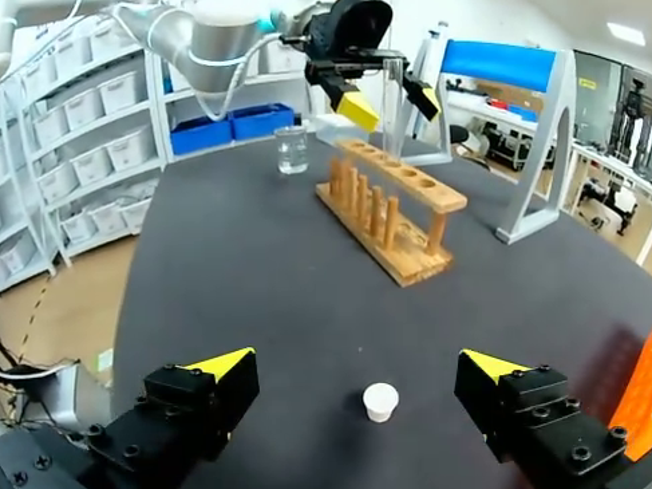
is the stopper at pixel x=380, y=401 closer than 7 cm to the camera
True or false? false
Is the spot at pixel x=486, y=212 or is the spot at pixel x=406, y=231 the farther one from the camera? the spot at pixel x=486, y=212
500 cm — is the spot at pixel x=506, y=145 closer than that to the camera? True or false? true
the camera and the spot at pixel x=272, y=56 more than 290 cm apart? True or false? false
Along the viewing direction, how far away is the spot at pixel x=512, y=353? 18.7 cm
Is the spot at pixel x=130, y=190 less than 110 cm out from the lens? True or false? false
